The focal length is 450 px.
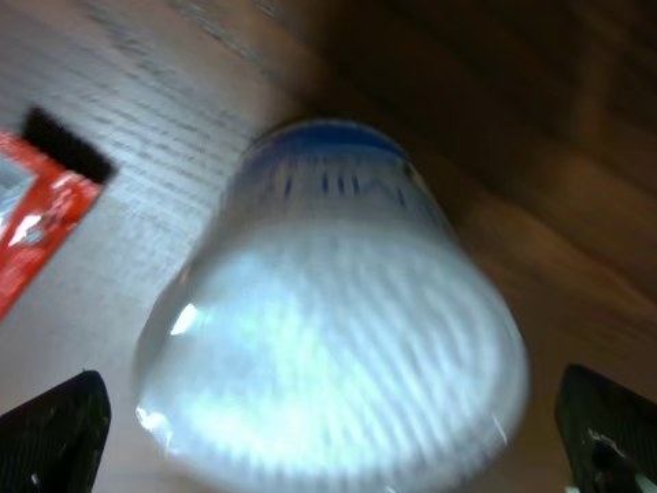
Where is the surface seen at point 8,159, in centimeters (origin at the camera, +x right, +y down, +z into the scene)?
(-10.0, -2.7, 13.6)

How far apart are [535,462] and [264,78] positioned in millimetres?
238

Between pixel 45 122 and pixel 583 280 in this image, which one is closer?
pixel 45 122

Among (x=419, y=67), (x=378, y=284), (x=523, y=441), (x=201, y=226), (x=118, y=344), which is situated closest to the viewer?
(x=378, y=284)

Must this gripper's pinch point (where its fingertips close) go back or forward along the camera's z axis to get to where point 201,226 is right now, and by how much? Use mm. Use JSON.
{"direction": "forward", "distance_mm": 69}

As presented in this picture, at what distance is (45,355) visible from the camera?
0.195m

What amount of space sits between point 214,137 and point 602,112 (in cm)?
12.9

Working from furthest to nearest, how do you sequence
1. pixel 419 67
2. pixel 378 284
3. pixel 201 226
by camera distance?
pixel 201 226
pixel 419 67
pixel 378 284

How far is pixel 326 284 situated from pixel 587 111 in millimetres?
123

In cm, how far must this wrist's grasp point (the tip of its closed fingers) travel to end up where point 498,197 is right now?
10.5

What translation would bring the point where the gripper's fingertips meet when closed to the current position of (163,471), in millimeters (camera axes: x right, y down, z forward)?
(-89, 88, 145)

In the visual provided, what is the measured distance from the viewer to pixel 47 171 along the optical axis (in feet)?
0.458

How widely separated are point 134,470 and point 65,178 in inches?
6.86

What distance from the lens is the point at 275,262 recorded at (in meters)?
0.072

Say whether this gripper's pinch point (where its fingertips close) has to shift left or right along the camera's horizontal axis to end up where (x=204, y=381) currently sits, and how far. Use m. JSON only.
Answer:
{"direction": "left", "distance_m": 0.020}

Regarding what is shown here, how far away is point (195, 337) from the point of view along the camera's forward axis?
75 millimetres

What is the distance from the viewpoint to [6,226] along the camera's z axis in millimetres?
144

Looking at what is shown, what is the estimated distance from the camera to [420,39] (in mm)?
134

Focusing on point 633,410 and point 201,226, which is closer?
point 633,410

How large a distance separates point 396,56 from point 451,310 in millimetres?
92

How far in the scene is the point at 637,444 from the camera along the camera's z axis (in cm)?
7.2

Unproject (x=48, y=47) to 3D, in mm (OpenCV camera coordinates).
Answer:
(-85, -60, 132)

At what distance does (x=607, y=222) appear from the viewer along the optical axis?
0.547ft

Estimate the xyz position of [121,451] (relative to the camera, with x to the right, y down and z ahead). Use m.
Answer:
(-0.109, 0.107, 0.230)

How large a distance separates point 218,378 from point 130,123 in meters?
0.103

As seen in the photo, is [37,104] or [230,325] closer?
[230,325]

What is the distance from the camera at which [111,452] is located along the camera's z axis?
0.757ft
